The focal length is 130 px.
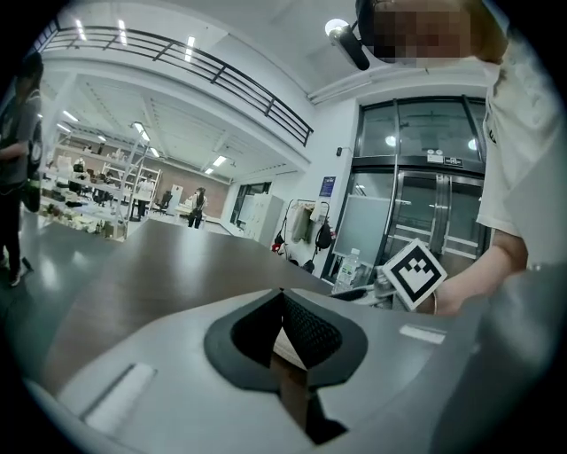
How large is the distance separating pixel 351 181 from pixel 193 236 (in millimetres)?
2997

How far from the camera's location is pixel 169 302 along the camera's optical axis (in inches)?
7.74

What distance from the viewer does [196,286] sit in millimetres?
288

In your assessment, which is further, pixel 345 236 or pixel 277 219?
pixel 277 219

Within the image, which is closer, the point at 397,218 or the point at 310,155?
the point at 397,218

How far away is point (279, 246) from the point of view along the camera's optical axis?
2.745 m

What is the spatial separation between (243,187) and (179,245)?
6714 mm

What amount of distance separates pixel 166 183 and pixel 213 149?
157.59 inches

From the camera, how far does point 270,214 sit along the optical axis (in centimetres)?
345.3

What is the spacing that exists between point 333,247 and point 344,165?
1.740 metres

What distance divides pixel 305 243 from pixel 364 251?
3.864 ft

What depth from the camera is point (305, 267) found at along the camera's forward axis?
2.266m

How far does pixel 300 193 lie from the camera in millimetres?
3238

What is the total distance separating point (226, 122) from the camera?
1.936 meters

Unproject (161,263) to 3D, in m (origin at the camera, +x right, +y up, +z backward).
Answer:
(-0.361, -0.113, -0.305)

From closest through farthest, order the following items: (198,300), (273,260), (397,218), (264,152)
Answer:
(198,300) < (273,260) < (397,218) < (264,152)

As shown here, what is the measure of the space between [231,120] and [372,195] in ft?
9.796

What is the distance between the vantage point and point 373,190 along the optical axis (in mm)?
2330

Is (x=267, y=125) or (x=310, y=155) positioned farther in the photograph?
(x=310, y=155)

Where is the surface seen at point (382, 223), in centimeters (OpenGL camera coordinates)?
(176.1, 2.9, -208.8)

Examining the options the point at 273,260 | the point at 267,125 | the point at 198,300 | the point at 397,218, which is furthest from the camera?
the point at 267,125

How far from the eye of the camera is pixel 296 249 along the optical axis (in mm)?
2896

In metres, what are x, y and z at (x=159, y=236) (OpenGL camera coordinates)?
(-0.562, -0.049, -0.477)
